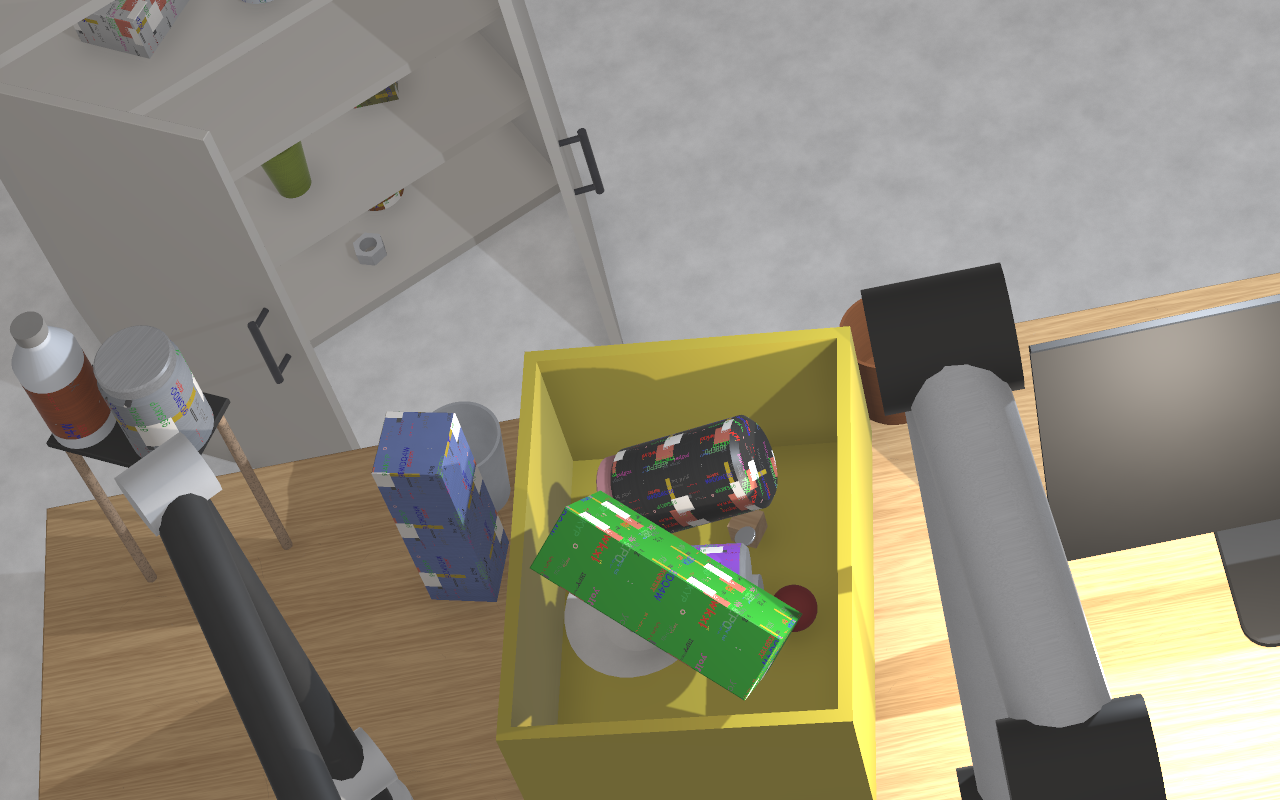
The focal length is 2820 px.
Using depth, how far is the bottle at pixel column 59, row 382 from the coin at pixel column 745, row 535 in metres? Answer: 0.61 m
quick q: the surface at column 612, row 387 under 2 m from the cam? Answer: no
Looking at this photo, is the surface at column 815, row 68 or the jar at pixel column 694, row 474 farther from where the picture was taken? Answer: the surface at column 815, row 68
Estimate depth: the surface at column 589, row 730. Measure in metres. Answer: 2.35 m
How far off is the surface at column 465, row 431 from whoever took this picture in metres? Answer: 2.69 m
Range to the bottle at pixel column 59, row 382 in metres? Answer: 2.44 m
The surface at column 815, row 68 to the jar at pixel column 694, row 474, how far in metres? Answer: 1.50 m
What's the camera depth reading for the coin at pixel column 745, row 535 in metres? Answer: 2.50 m
